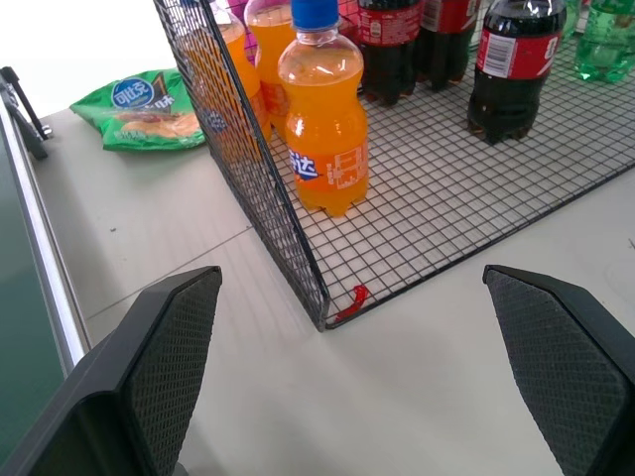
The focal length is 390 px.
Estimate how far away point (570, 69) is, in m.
0.439
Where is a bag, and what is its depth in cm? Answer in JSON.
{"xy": [140, 113], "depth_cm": 44.4}
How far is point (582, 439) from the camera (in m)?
0.067
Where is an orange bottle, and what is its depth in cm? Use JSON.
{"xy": [320, 68], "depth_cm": 24.5}
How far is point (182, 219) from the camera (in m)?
0.354
